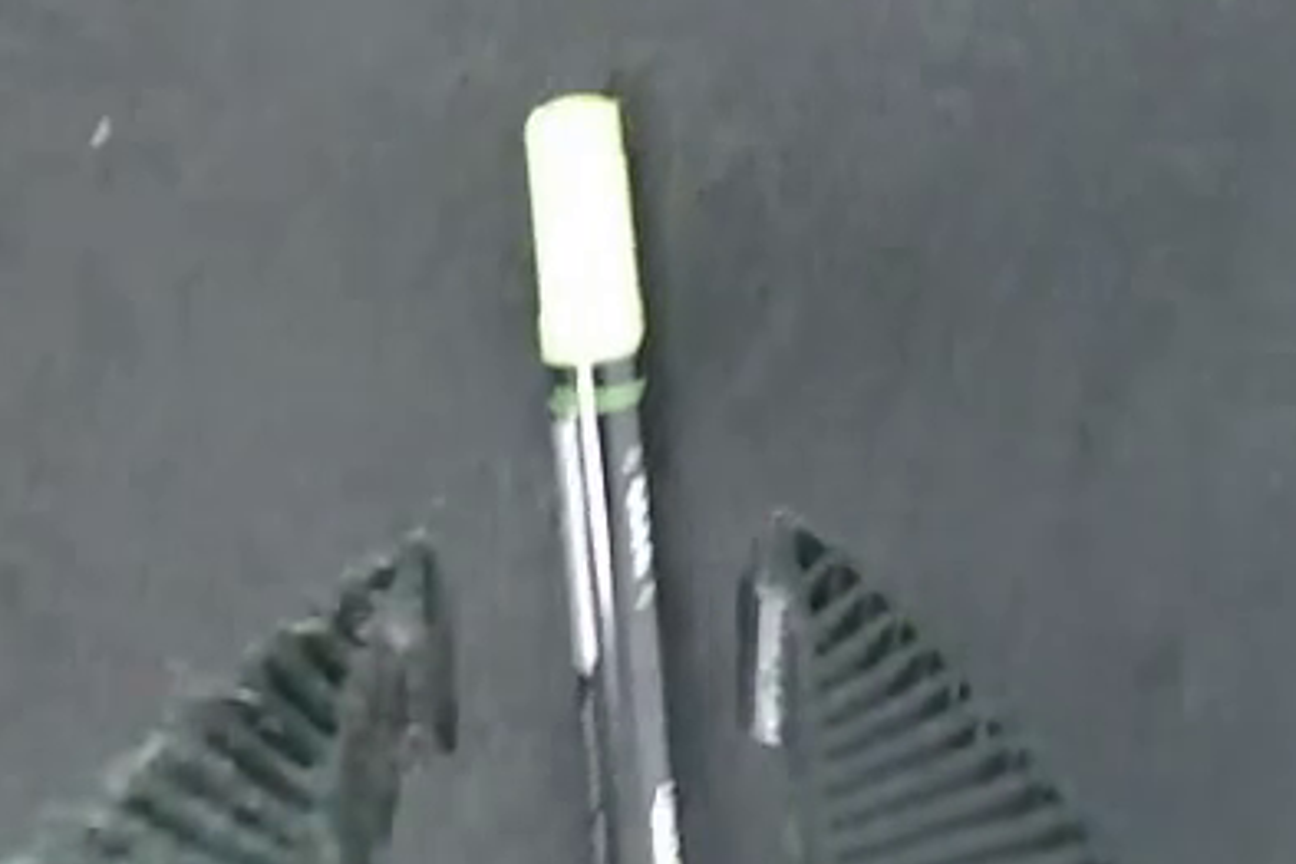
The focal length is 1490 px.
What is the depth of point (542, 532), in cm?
17.3
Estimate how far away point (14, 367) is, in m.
0.162
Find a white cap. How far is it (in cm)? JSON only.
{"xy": [591, 321], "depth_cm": 16.1}
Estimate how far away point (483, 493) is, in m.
0.171
